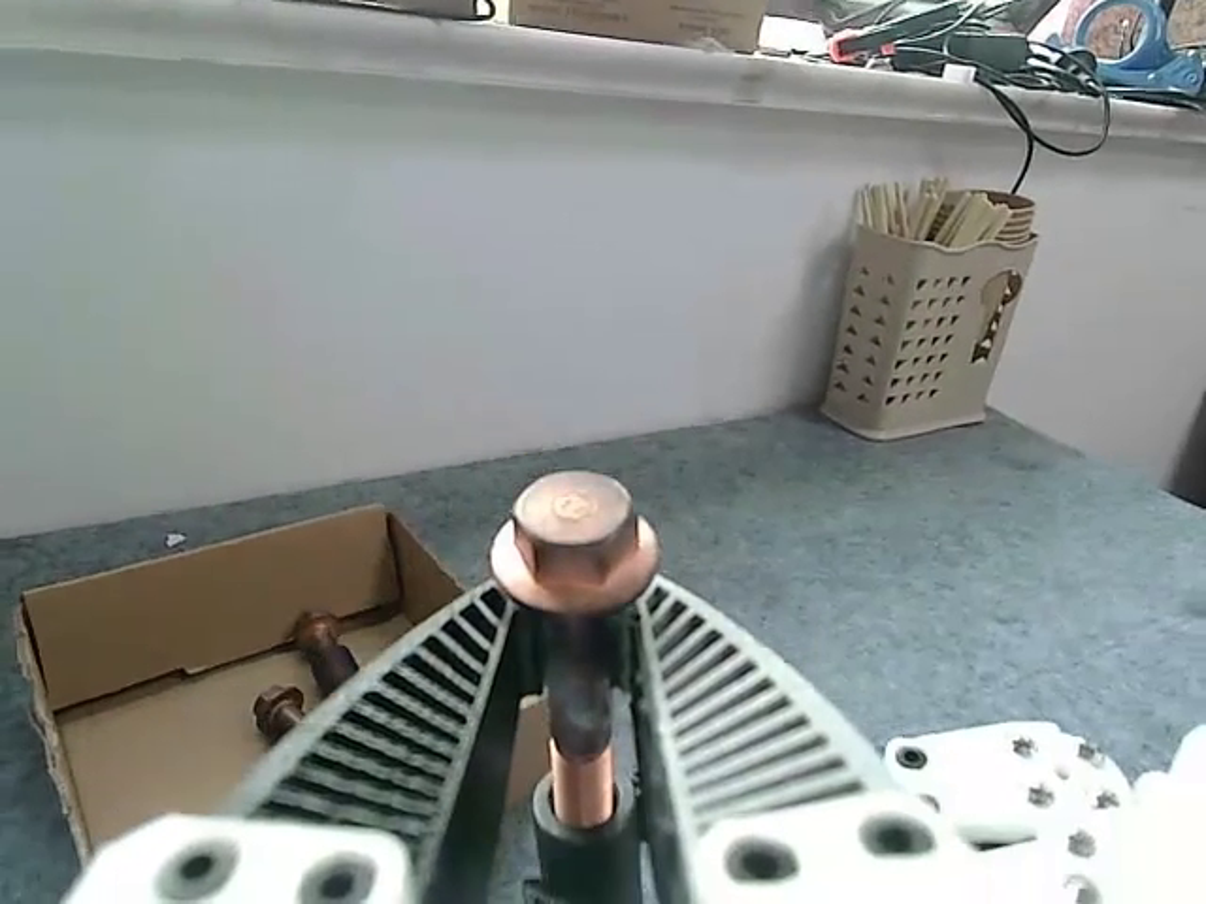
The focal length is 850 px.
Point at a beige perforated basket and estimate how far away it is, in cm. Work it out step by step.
Pixel: (926, 313)
Endpoints: (908, 436), (944, 247)
Size in the image = √((944 − 908)² + (436 − 247)²) = 192 px
Real size ≈ 15.4 cm
Distance from the camera = focal length × real size / size in the image = 850 × 15.4 / 192 = 68.2 cm
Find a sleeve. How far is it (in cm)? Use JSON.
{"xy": [575, 829], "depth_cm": 14.3}
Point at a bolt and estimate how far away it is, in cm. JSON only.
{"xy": [575, 539], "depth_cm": 10.6}
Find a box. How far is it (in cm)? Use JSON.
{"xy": [187, 582], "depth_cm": 35.8}
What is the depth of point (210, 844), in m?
0.071
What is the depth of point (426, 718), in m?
0.094
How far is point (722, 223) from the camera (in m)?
0.602
